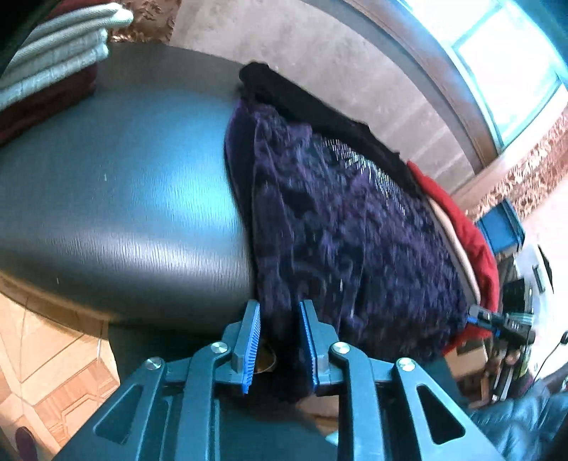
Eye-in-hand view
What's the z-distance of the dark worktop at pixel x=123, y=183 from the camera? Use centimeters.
9.3 cm, roughly.
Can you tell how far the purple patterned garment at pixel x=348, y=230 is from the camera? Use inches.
Looks like 6.4 in.
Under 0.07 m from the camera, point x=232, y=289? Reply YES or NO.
NO
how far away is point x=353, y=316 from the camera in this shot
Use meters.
Looks like 0.131 m.
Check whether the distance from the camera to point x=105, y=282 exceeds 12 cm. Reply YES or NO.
NO
